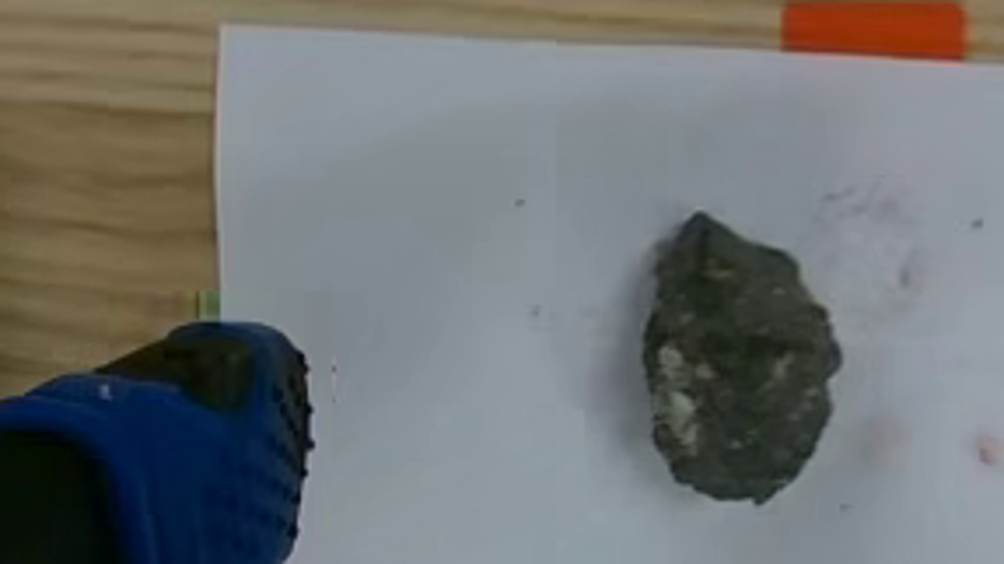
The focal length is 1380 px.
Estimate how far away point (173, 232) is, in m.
0.158
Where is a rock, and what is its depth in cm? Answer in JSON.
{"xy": [739, 348], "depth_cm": 14.4}
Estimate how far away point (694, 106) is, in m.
0.155
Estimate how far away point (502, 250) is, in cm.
15.9
